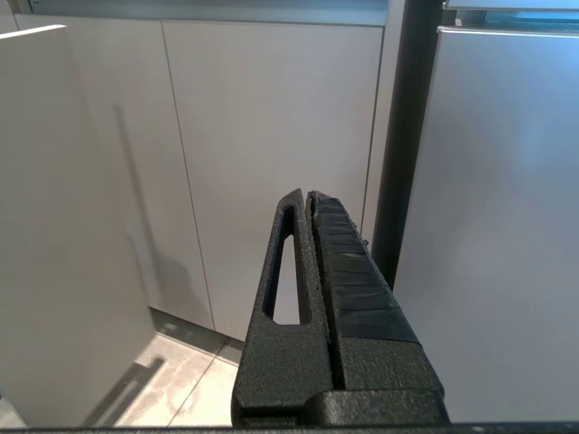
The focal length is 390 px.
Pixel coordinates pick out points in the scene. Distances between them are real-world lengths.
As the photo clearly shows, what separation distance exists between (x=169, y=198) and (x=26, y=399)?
39.7 centimetres

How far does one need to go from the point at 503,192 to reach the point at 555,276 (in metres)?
0.115

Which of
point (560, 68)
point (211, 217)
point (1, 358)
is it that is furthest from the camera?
point (211, 217)

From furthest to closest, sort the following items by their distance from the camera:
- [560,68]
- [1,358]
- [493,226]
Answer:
[1,358] > [493,226] > [560,68]

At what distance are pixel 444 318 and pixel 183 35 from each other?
534mm

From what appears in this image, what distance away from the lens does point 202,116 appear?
1.998ft

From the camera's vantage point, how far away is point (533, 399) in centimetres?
52.0

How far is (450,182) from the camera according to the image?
419 millimetres

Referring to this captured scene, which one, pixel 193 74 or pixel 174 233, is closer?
pixel 193 74

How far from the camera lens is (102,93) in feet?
2.166

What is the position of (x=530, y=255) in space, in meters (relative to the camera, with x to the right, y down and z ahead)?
(0.261, 0.042, 0.423)

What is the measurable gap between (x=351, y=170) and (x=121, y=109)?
1.358 ft

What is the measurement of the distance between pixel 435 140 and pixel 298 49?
0.219m

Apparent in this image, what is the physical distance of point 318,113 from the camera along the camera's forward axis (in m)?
0.533

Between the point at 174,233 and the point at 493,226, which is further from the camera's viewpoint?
the point at 174,233

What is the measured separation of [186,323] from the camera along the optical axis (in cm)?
103.1

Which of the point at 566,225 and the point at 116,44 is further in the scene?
the point at 116,44

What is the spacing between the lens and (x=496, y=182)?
0.399m

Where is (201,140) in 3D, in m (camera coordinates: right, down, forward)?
(-0.146, -0.127, 0.633)

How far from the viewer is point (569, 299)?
16.93 inches

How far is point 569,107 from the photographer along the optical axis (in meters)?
0.342

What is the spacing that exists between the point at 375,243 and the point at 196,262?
0.382m

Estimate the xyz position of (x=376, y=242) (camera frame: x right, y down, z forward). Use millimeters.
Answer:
(138, 40, 622)
